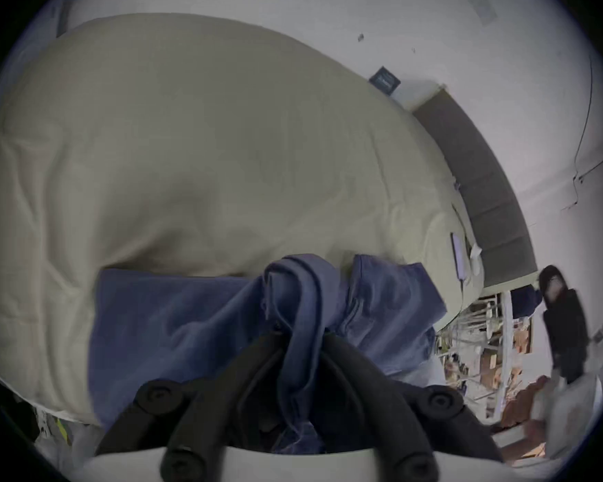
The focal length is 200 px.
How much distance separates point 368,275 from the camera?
0.223 m

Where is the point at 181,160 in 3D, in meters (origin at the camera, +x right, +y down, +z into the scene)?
(-0.123, -0.082, 0.165)

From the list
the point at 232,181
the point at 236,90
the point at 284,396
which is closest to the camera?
the point at 284,396

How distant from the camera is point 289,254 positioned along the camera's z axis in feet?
0.656

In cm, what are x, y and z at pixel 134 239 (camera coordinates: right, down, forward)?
(-14.0, -0.1, 12.4)

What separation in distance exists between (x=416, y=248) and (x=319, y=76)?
0.517 m

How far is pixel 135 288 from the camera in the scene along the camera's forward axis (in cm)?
11.0

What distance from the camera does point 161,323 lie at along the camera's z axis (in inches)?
4.47

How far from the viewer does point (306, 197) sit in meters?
0.236

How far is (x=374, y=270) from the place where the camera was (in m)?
0.229

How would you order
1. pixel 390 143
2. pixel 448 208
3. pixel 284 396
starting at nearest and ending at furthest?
1. pixel 284 396
2. pixel 390 143
3. pixel 448 208

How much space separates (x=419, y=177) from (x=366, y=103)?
29.7cm

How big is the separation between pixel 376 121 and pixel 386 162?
0.184m

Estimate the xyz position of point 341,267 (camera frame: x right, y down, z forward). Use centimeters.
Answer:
(4.9, 3.3, 23.4)

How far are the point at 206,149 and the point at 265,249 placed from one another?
130mm

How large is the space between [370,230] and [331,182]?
0.094 meters

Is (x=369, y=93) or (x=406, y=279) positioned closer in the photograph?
(x=406, y=279)

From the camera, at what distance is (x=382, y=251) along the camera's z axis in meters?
0.290

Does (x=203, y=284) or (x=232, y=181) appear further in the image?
(x=232, y=181)

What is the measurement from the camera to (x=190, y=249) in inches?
5.87

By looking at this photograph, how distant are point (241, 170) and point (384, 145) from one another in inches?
15.76

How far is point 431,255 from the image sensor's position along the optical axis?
39.3cm

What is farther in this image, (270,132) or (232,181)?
(270,132)
